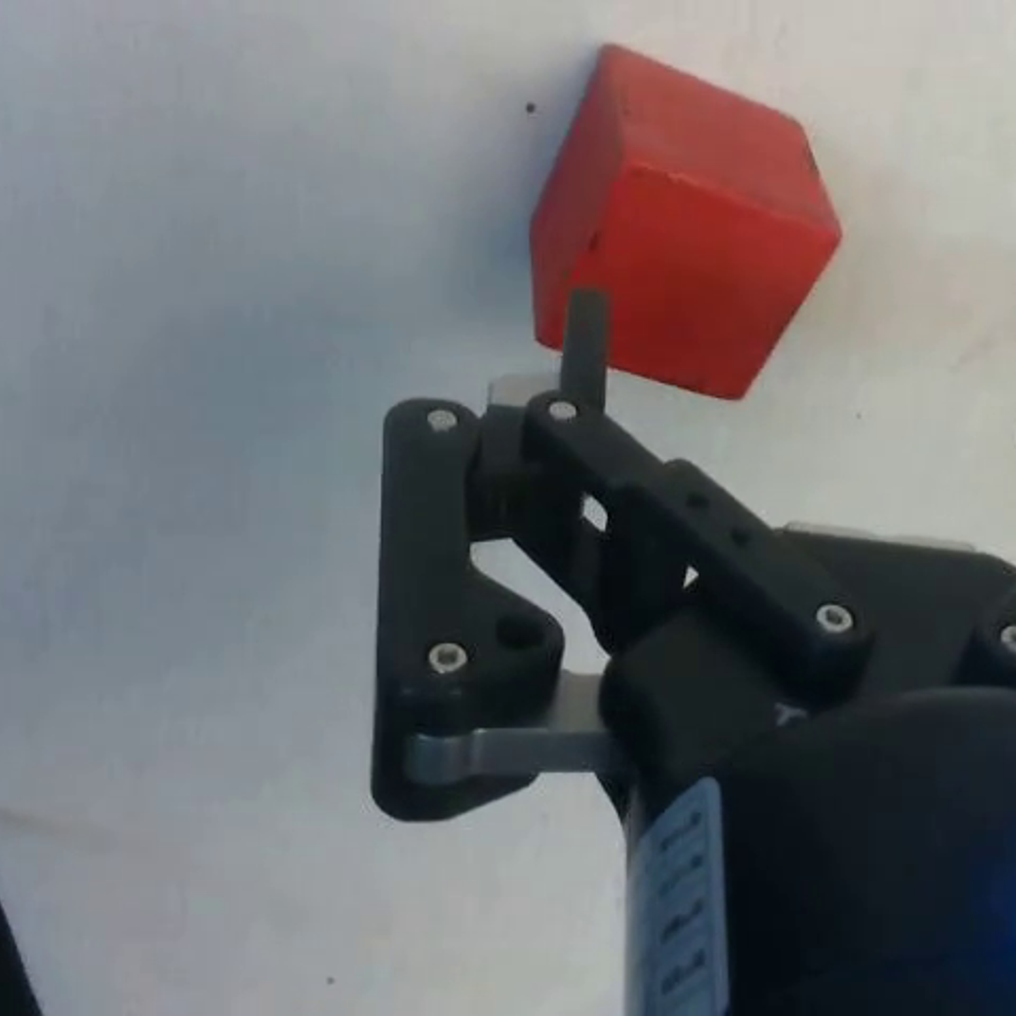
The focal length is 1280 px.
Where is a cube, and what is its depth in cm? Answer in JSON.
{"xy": [686, 206], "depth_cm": 25.7}
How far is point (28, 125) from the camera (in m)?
0.28
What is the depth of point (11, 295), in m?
0.31
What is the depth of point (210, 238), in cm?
30.9
